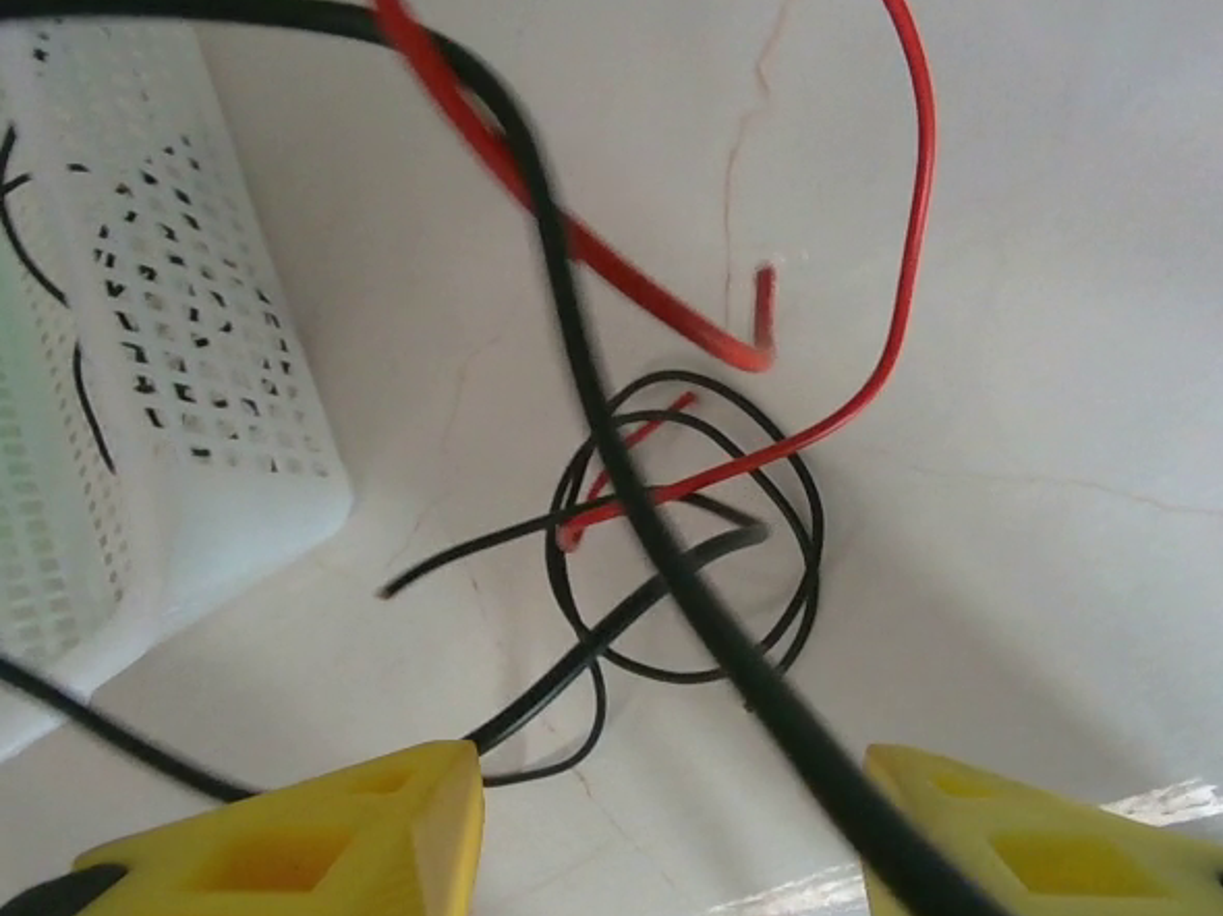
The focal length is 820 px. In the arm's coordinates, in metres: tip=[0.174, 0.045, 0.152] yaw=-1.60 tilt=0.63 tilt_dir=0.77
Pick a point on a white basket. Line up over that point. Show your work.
White basket: at (135, 220)
Spot straight below the gripper: (916, 597)
Error right in the picture ≈ -0.224 m
Error up in the picture ≈ 0.111 m
Picture right, in the arm's axes = (cos(yaw), sin(yaw)) = (cos(-1.60), sin(-1.60)) = (-0.029, -1.000)
Picture up, in the arm's axes = (-sin(yaw), cos(yaw)) = (1.000, -0.029)
Move = error right × picture right + error up × picture up = -0.224 × (-0.029, -1.000) + 0.111 × (1.000, -0.029) = (0.117, 0.221) m
Goal = tip + move = (0.174, 0.045) + (0.117, 0.221) = (0.291, 0.266) m
Length of the move = √(0.117² + 0.221²) = 0.250 m
Lined up before moving (within 0.02 m)? 0.250 ≥ 0.02, so no
